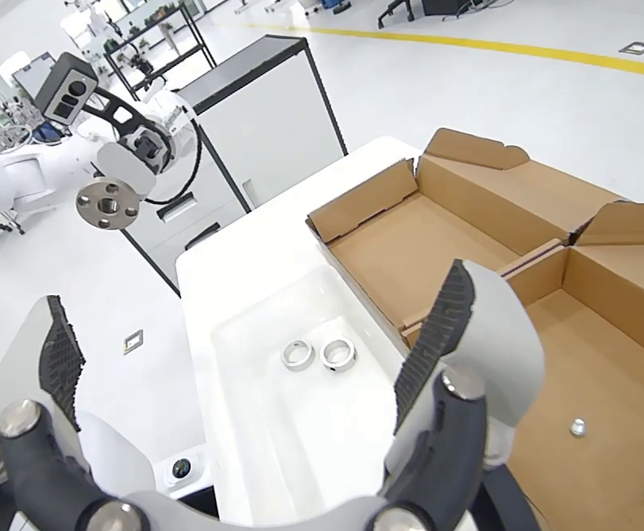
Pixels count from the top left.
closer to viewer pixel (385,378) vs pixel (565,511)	pixel (565,511)
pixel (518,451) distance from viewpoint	15.3 inches
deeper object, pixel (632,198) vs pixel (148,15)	pixel (148,15)
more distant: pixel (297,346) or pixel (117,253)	pixel (117,253)
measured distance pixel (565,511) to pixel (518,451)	2.4 inches
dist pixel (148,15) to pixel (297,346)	238.1 inches
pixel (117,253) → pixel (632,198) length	106.7 inches
